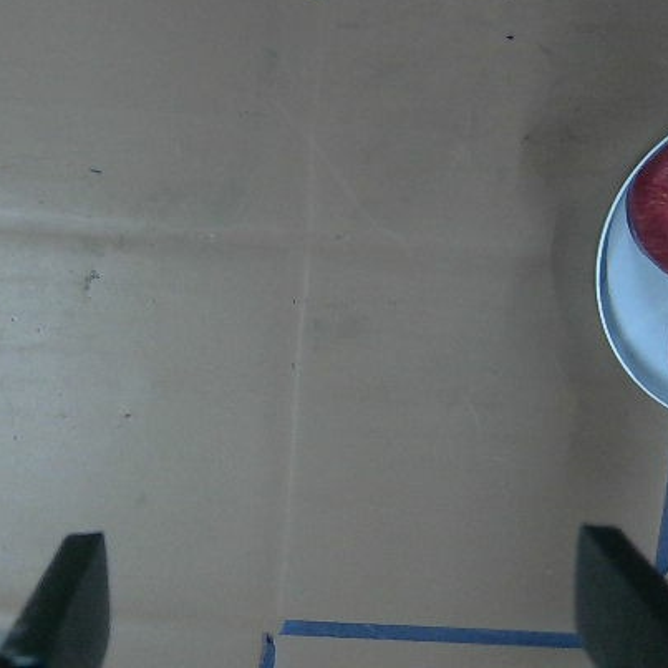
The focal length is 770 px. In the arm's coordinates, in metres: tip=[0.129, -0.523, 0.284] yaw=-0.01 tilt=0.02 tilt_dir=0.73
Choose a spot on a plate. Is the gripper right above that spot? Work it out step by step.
Plate: at (643, 302)
Where the gripper would land: (297, 330)
Gap right in the image: about 0.200 m
Gap up in the image: about 0.013 m
Image right, in the arm's axes = (cos(yaw), sin(yaw)) = (cos(-0.01), sin(-0.01)) = (1.000, -0.010)
Image up, in the arm's axes = (-sin(yaw), cos(yaw)) = (0.010, 1.000)
Move = gap right * image right + gap up * image up = 0.200 * (1.000, -0.010) + 0.013 * (0.010, 1.000) = (0.200, 0.011) m
New position = tip + move = (0.129, -0.523) + (0.200, 0.011) = (0.329, -0.512) m
Distance to move = sqrt(0.200^2 + 0.011^2) = 0.200 m
Lined up (within 0.02 m)? 0.200 >= 0.02, so no
